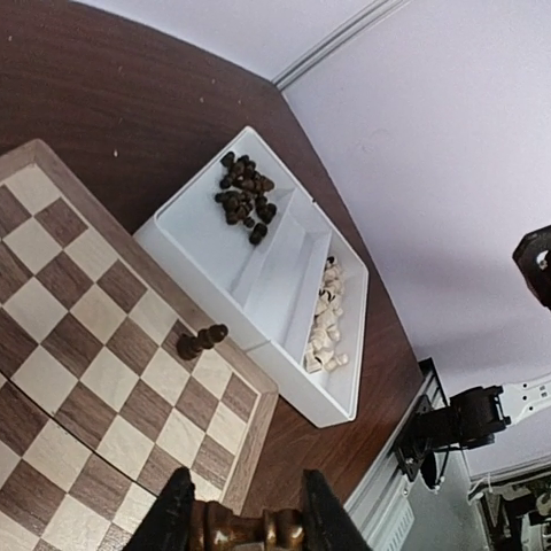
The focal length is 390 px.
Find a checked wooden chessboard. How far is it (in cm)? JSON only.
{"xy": [35, 404], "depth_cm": 18.0}
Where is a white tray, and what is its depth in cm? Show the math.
Position in the image: (272, 301)
Edges: (190, 181), (361, 361)
Size in pixels = √((361 - 190)² + (361 - 181)²) = 248 px
Real size ≈ 27.6 cm
Depth = focal length × real size / size in pixels = 390 × 27.6 / 248 = 43.4 cm
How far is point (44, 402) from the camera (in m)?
0.183
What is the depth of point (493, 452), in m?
0.656
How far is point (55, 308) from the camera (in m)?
0.212
